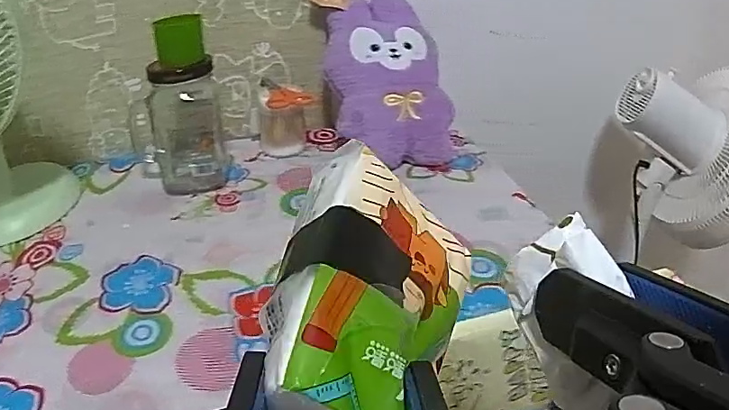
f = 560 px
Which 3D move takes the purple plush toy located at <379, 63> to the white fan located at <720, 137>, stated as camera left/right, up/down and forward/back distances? 0.492 metres right / 0.055 metres down / 0.040 metres forward
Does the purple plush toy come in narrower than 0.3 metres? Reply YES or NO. YES
